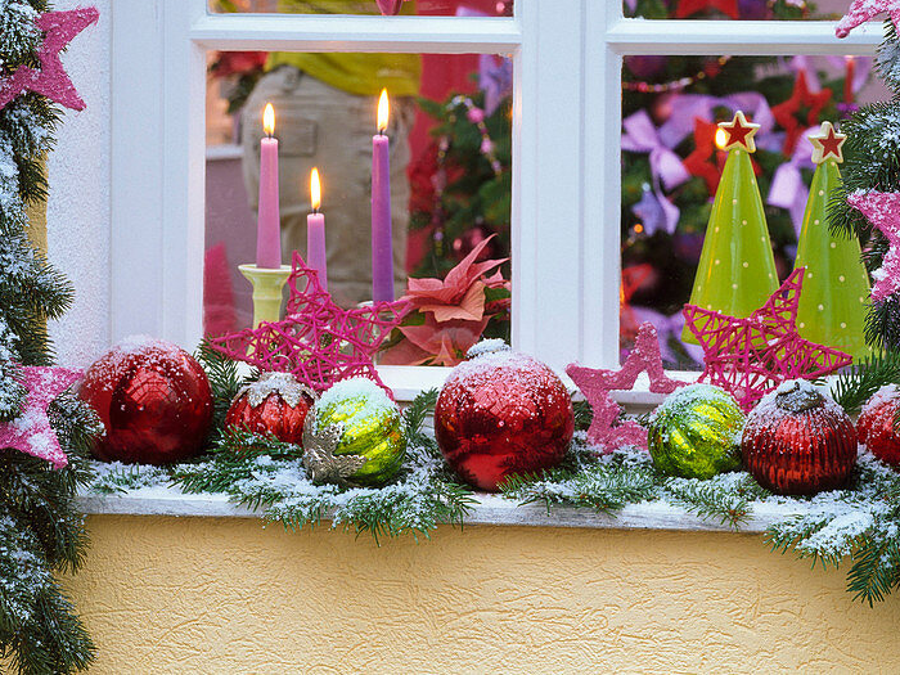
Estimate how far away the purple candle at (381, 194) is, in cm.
367.2
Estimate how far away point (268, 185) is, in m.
3.66
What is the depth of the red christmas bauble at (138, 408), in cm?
345.5
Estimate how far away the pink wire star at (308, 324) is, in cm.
354.5
